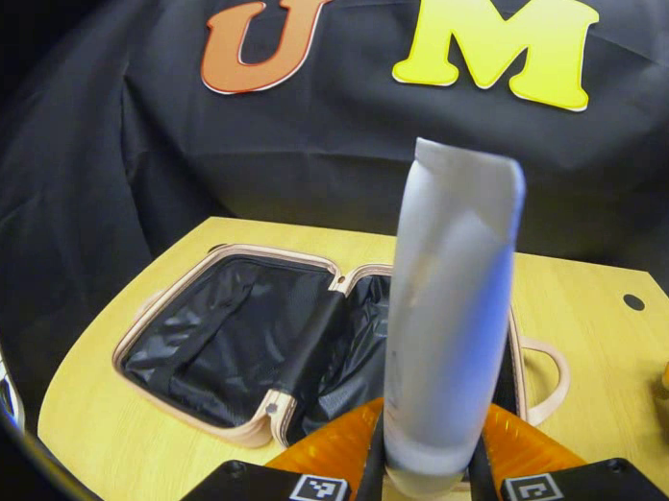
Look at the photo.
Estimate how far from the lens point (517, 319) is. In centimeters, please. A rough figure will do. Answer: 39 cm.
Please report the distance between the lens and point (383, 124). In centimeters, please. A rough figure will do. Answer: 49 cm.
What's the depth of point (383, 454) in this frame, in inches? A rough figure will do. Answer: 4 in.
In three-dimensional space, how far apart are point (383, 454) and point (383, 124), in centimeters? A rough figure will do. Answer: 52 cm.
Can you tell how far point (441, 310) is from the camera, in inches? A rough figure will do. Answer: 3 in.
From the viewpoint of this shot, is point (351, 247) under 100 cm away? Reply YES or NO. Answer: YES.
